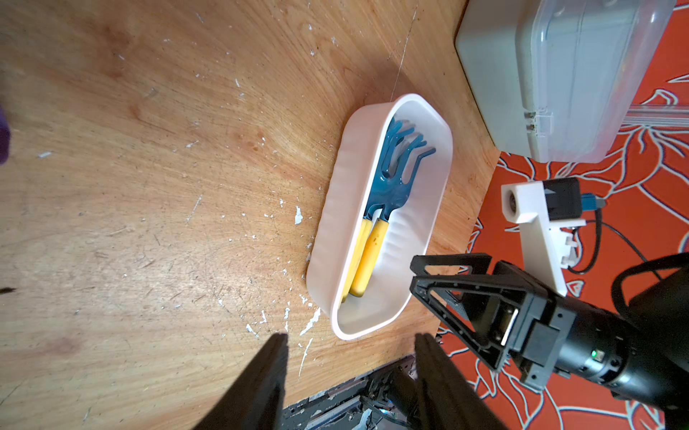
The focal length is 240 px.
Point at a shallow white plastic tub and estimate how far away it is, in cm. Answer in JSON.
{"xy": [371, 311], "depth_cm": 31.0}
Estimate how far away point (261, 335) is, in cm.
25.4
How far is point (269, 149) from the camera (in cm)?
20.9
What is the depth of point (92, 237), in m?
0.14
